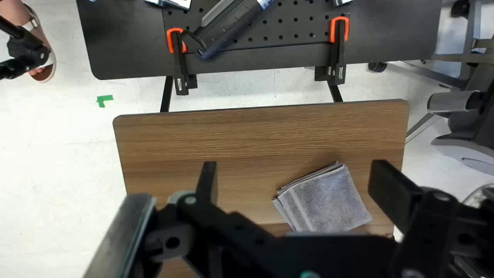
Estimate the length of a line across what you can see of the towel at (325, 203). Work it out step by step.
Physical size ~ 17.9 cm
Opposite edges: (286, 221), (356, 189)
Size in the image = sqrt((356 - 286)**2 + (221 - 189)**2) = 77 px
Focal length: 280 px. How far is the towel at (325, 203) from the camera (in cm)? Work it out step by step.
Depth = focal length * physical size / size in the image = 280 * 17.9 / 77 = 65.1 cm
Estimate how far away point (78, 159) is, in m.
1.39
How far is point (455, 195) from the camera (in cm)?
150.3
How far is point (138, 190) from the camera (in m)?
0.66
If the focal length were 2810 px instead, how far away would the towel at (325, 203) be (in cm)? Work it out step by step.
Depth = focal length * physical size / size in the image = 2810 * 17.9 / 77 = 653.2 cm
